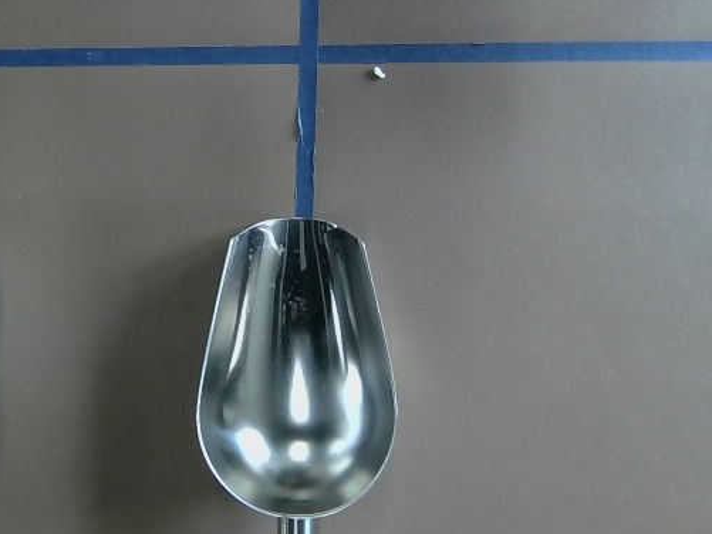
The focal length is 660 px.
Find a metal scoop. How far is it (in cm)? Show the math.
Position in the image: (296, 401)
Opposite edges: (198, 401), (394, 401)
Span in pixels = 394 − 198 = 196 px
Real span ≈ 10.0 cm
Distance from the camera = focal length × real span ÷ span in pixels = 660 × 10.0 ÷ 196 = 33.7 cm
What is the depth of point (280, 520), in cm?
36.0
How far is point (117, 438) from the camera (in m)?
0.37
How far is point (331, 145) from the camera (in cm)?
36.0
